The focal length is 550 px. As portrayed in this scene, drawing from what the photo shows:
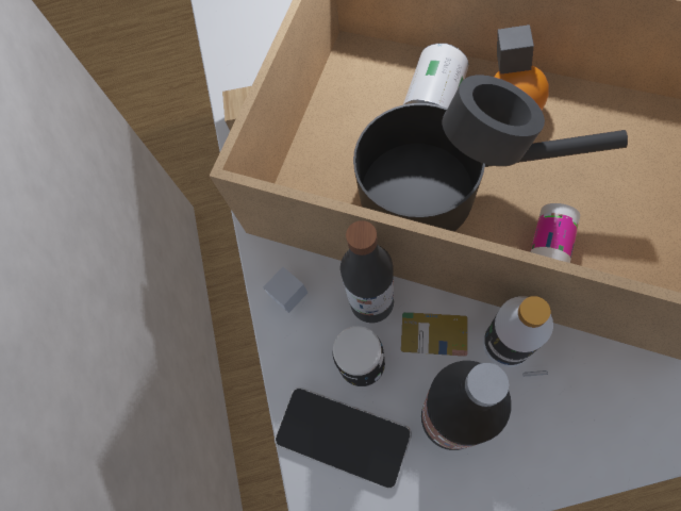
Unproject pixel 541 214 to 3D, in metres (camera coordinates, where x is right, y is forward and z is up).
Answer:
(0.268, 0.736, 0.055)

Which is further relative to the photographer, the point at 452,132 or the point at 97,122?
the point at 97,122

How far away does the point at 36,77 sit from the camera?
3.088ft

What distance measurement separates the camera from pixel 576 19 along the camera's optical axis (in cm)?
74.9

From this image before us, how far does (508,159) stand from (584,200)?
193 millimetres

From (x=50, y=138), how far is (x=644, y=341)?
94.8cm

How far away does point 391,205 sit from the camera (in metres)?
0.793

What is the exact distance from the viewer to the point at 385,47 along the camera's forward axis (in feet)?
2.959

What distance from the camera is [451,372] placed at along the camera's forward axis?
1.658 feet

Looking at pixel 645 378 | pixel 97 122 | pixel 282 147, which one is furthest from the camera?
pixel 97 122

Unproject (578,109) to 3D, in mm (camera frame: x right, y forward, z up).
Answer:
(356, 825, 219)

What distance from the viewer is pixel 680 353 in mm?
667

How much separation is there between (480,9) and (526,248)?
0.348 m

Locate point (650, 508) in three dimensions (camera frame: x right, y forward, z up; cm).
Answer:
(76.5, 135.8, -62.3)

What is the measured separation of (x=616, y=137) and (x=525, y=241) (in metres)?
0.173

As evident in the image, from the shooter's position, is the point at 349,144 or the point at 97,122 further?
the point at 97,122

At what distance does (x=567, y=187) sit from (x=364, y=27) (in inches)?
16.23

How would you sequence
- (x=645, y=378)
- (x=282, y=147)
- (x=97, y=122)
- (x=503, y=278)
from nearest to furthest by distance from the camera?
(x=503, y=278)
(x=645, y=378)
(x=282, y=147)
(x=97, y=122)

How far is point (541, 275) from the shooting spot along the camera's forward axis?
59.2 centimetres

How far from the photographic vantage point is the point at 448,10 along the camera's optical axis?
0.807 metres

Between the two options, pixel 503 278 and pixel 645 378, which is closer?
pixel 503 278

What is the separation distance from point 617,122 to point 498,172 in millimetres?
194

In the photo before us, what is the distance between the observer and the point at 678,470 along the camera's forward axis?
64.2 centimetres
